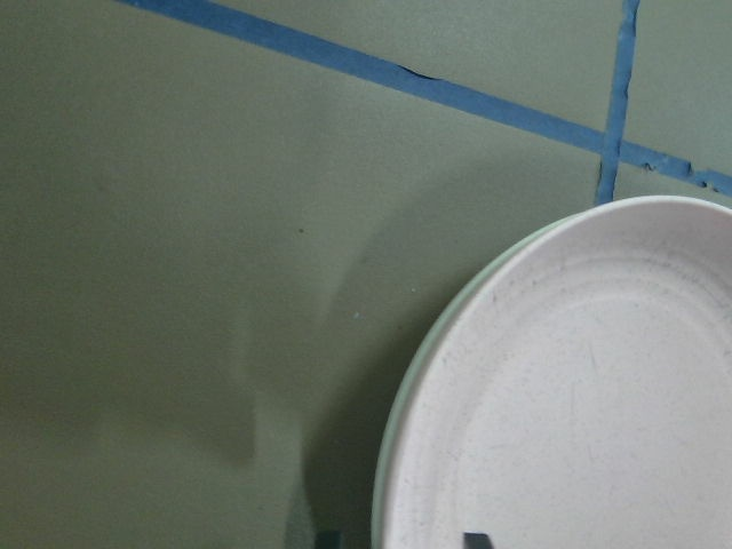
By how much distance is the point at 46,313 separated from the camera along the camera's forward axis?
6.73 inches

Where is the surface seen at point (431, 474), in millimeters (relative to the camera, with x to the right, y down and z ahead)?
(22, 68, 183)

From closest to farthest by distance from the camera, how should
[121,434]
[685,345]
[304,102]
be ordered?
1. [121,434]
2. [304,102]
3. [685,345]

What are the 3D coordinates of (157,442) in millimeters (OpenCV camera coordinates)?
(-70, 55, 178)

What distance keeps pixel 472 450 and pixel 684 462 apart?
0.108m

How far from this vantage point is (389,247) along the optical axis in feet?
0.674

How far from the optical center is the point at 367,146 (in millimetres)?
203

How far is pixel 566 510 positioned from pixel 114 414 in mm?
171

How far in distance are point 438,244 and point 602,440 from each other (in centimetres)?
10.4

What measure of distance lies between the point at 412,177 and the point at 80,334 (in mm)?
130

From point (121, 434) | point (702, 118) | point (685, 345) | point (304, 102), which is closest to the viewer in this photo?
point (121, 434)

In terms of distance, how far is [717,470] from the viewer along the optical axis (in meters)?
0.239

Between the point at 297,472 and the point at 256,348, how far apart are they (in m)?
0.048

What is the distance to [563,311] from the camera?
8.31 inches

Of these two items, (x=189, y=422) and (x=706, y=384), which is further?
(x=706, y=384)

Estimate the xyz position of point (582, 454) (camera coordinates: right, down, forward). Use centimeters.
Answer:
(8.6, 7.1, 21.2)

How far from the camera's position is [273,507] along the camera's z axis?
0.189m

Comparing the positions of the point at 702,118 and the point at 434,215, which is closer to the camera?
the point at 434,215

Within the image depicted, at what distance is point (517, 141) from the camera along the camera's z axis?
0.225 metres

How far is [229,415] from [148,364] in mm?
33

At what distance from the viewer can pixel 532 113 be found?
228 mm

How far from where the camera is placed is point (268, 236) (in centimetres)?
19.1

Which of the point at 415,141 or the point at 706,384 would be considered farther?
the point at 706,384
